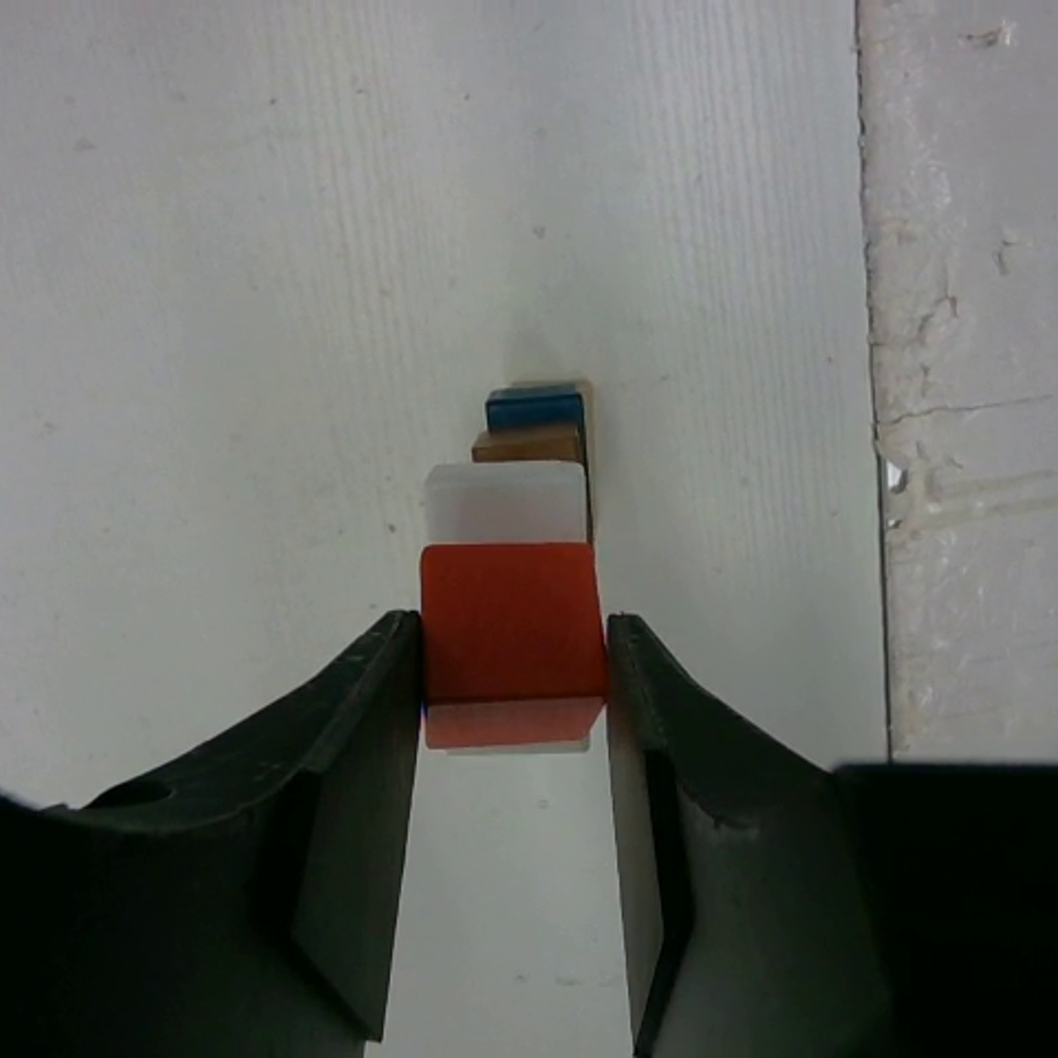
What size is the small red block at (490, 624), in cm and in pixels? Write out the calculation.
Actual size ≈ 2.9 cm
Endpoints: (424, 626), (600, 621)
Apparent size = sqrt((600 - 424)^2 + (626 - 621)^2) = 176 px
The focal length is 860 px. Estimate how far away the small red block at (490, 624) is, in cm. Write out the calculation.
Distance from the camera = focal length * actual size / apparent size = 860 * 2.9 / 176 = 14.2 cm
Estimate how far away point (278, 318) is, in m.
0.310
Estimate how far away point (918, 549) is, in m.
0.328
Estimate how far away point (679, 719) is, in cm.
9.6
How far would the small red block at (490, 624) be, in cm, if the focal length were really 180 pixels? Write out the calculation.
Distance from the camera = focal length * actual size / apparent size = 180 * 2.9 / 176 = 3.0 cm
